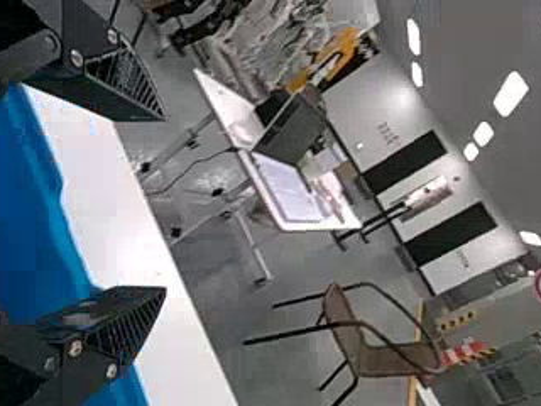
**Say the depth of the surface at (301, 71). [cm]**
598.1 cm

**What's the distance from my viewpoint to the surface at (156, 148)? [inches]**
85.7 in

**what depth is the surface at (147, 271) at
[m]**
0.418 m

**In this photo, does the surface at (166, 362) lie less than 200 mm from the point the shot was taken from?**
nope

